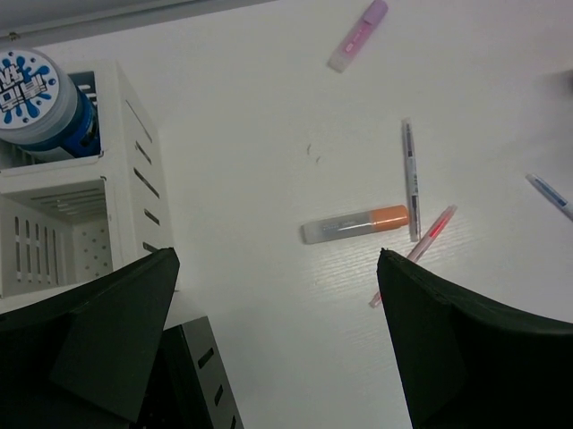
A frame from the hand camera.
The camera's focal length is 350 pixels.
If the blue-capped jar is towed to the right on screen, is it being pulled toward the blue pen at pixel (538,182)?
Yes.
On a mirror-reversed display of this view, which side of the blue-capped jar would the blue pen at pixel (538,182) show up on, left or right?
Left.
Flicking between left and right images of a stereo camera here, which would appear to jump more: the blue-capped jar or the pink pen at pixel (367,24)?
The blue-capped jar.
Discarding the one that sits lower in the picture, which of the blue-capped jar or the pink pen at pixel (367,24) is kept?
The pink pen.
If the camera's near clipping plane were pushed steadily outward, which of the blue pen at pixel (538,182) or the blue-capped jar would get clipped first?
The blue-capped jar.
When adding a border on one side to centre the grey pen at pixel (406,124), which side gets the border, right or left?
Right.
